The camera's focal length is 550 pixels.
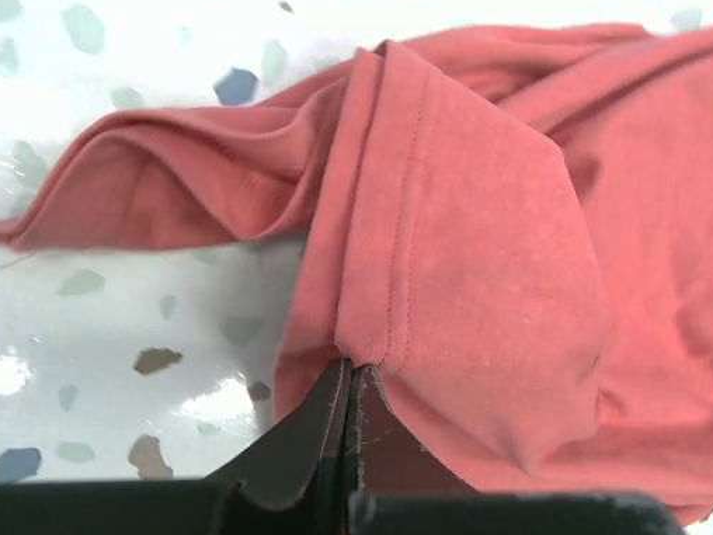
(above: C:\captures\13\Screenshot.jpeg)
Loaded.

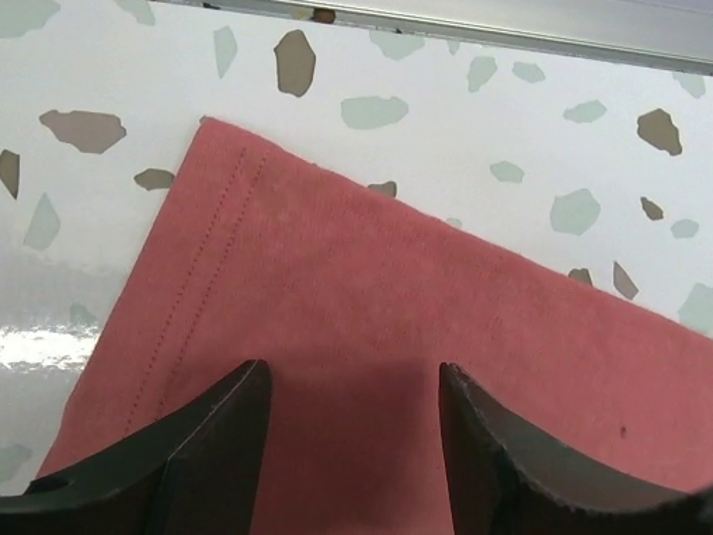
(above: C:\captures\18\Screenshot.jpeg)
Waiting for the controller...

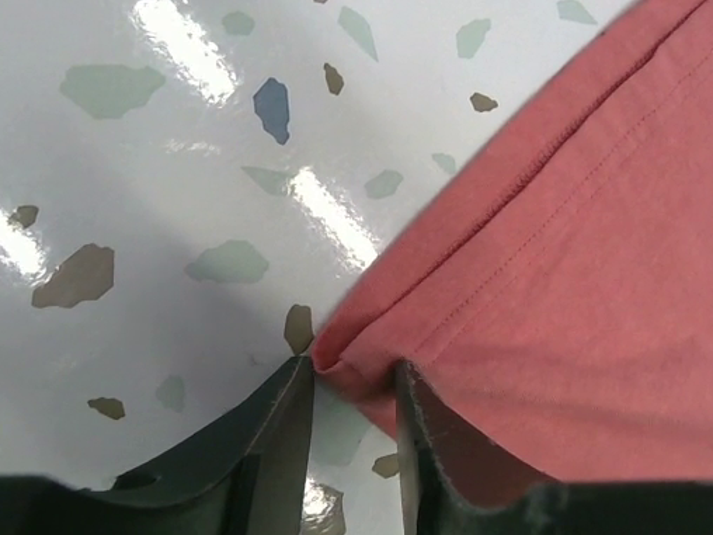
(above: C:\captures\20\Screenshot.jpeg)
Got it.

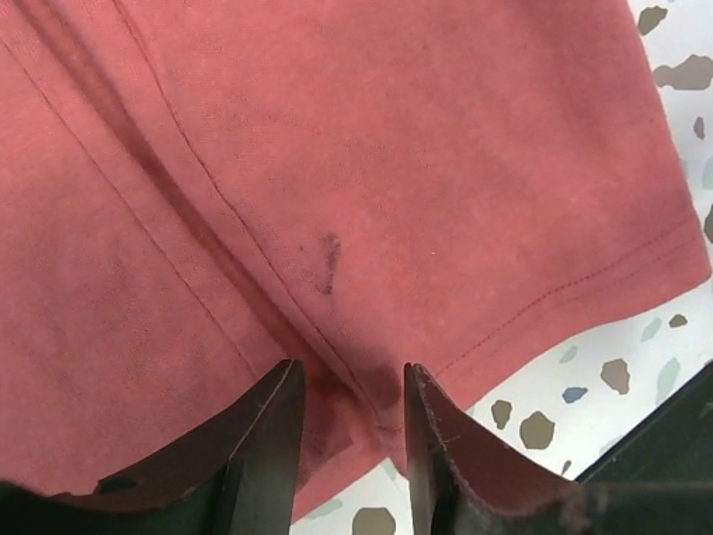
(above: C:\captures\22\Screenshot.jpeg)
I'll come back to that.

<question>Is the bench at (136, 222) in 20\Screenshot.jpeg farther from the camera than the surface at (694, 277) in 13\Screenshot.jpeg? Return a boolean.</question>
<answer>False</answer>
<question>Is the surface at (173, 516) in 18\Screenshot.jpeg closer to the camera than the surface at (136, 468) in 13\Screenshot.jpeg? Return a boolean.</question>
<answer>True</answer>
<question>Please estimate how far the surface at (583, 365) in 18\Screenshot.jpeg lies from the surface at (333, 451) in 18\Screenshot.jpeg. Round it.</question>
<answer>About 0.08 m</answer>
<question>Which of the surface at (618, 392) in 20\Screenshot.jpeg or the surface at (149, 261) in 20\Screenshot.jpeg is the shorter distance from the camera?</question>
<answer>The surface at (149, 261) in 20\Screenshot.jpeg</answer>
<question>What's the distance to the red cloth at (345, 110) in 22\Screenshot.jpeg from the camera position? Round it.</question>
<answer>About 0.14 m</answer>
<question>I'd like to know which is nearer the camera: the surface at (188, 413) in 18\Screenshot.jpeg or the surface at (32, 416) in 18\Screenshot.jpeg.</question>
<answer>The surface at (188, 413) in 18\Screenshot.jpeg</answer>
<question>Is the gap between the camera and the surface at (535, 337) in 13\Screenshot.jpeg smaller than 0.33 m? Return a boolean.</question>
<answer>True</answer>
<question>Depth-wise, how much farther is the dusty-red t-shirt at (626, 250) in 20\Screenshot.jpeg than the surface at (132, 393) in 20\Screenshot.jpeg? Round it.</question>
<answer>About 0.04 m</answer>
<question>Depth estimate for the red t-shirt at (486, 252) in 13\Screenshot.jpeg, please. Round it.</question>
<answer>About 0.17 m</answer>
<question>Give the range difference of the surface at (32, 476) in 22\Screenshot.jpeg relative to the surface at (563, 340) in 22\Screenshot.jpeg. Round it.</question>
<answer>About -0.04 m</answer>
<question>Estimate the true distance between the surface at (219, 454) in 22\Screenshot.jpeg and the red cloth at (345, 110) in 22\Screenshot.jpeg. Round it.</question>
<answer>About 0.09 m</answer>
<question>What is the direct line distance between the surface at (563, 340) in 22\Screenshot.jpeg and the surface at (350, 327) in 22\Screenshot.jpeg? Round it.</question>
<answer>About 0.08 m</answer>
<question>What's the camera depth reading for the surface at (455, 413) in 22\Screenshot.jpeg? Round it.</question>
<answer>About 0.10 m</answer>
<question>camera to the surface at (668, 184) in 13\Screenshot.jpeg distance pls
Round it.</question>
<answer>About 0.25 m</answer>
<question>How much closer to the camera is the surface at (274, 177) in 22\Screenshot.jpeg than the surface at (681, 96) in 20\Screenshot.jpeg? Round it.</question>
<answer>0.04 m</answer>
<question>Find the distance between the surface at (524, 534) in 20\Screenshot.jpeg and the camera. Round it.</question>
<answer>About 0.04 m</answer>
